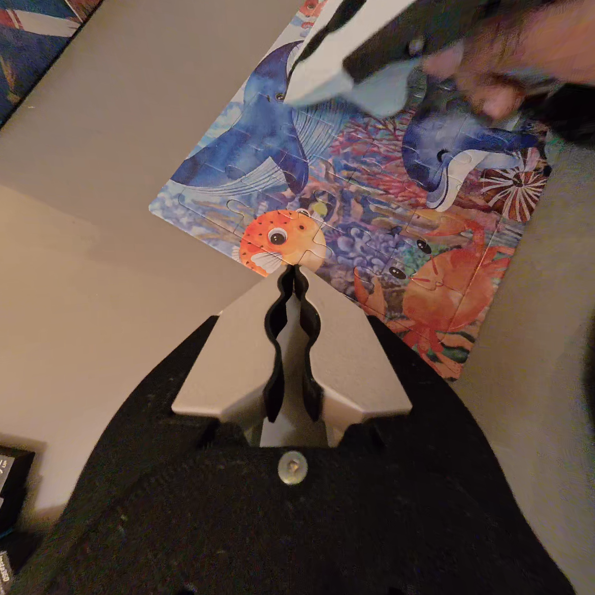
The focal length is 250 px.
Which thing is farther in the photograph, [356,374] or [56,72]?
[56,72]

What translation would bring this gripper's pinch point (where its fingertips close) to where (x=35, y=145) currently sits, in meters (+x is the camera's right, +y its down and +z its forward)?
(-0.194, -0.098, 0.032)

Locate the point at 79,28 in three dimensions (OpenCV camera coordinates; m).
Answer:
(-0.184, -0.227, 0.210)

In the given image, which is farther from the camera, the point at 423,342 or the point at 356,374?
the point at 423,342

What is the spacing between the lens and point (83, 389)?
5.70 inches

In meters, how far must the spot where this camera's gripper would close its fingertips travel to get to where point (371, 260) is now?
0.046

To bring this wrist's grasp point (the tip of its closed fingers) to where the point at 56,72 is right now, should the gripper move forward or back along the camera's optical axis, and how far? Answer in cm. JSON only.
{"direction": "forward", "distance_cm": 4.6}

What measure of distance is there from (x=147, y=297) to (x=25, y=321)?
7.7cm

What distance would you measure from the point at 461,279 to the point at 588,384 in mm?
82

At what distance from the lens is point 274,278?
0.390 feet

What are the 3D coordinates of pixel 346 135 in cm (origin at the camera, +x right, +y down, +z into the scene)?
(3.4, -11.2, 17.3)

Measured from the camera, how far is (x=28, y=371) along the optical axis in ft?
0.488

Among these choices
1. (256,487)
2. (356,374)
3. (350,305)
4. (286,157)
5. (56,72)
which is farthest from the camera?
(56,72)

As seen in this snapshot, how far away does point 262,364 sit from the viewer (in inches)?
3.07

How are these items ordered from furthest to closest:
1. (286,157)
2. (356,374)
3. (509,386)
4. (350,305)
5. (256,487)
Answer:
(286,157) → (509,386) → (350,305) → (356,374) → (256,487)

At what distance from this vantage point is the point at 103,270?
0.527 ft

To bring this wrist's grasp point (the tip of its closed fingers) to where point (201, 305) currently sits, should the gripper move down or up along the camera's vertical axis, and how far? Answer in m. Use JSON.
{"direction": "down", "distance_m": 0.019}

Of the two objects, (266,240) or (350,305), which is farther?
(266,240)

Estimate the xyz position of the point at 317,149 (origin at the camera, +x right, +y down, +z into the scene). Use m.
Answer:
(0.014, -0.101, 0.171)

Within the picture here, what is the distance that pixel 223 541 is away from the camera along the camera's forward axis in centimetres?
4.1

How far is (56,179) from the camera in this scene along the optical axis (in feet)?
0.581

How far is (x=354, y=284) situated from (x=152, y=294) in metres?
0.125

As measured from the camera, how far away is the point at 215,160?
6.86 inches

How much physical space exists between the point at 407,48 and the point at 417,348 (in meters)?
0.143

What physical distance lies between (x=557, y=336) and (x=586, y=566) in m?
0.107

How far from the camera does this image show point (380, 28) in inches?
4.20

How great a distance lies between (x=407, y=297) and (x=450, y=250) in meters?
0.040
